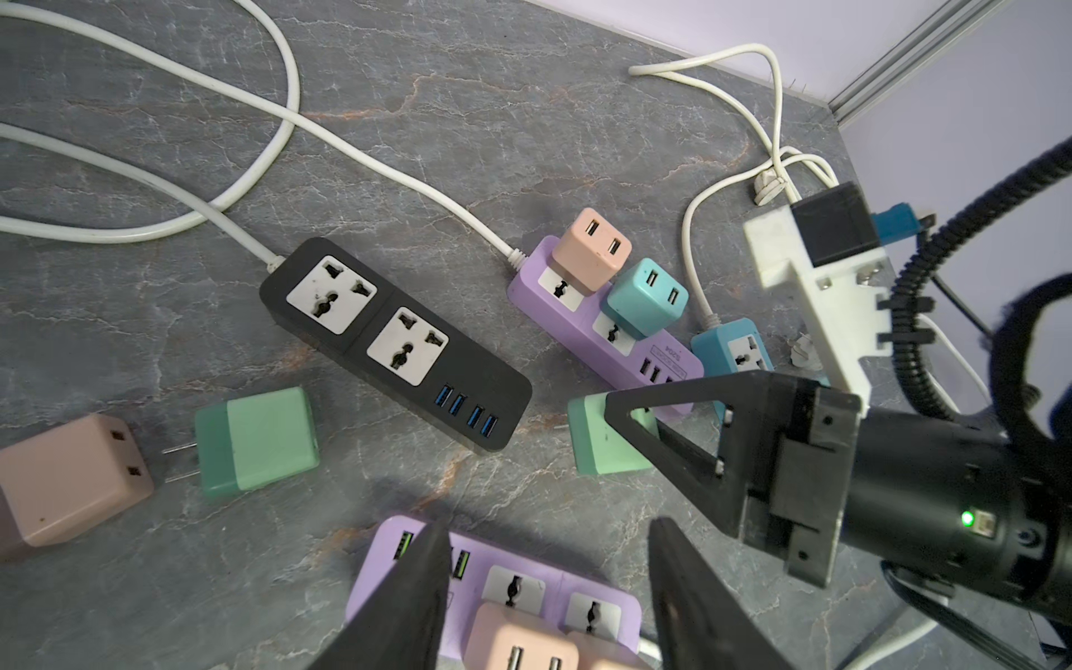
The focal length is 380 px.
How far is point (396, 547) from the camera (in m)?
0.190
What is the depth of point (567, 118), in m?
0.369
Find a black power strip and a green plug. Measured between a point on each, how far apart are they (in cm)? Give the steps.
Black power strip: pixel (329, 298), depth: about 21.4 cm
Green plug: pixel (254, 434), depth: about 18.6 cm
Offset in the image plane: about 6.8 cm
Depth offset = 21.4 - 18.6 = 2.8 cm
Total distance = sqrt(offset in the image plane^2 + depth offset^2) = sqrt(6.8^2 + 2.8^2) = 7.4 cm
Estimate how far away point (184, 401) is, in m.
0.201
